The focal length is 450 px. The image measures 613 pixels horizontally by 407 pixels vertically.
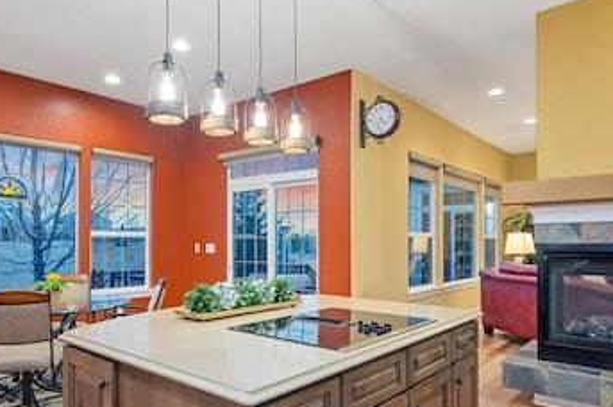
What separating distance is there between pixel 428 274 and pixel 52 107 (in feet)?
16.7

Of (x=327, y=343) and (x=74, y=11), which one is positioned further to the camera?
(x=74, y=11)

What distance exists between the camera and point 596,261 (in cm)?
354

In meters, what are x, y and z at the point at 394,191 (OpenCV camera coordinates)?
(0.97, -0.10, 5.40)

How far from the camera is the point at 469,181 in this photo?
7436mm

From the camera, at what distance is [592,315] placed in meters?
3.59

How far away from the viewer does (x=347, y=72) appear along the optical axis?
483cm

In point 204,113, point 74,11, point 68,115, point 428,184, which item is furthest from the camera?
point 428,184

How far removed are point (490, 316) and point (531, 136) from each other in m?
3.68

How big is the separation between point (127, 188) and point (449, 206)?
4.57 metres

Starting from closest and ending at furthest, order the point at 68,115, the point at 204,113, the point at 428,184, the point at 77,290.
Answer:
the point at 204,113 < the point at 77,290 < the point at 68,115 < the point at 428,184

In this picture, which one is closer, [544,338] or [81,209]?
[544,338]

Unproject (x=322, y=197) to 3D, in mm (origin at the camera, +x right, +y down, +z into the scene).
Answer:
(138, -40, 4889)

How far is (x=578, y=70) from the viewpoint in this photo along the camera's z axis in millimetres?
3750

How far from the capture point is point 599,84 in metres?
3.66

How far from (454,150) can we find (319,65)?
10.3 feet

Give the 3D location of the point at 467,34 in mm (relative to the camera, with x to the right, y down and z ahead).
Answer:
(1329, -1404, 4148)

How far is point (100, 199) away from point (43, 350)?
2.57 m

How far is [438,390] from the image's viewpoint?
78.2 inches

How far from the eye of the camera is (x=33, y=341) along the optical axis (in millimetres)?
2835

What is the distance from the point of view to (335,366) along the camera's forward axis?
1.37 metres

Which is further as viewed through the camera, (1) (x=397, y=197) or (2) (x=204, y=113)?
(1) (x=397, y=197)

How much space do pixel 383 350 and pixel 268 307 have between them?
0.91m
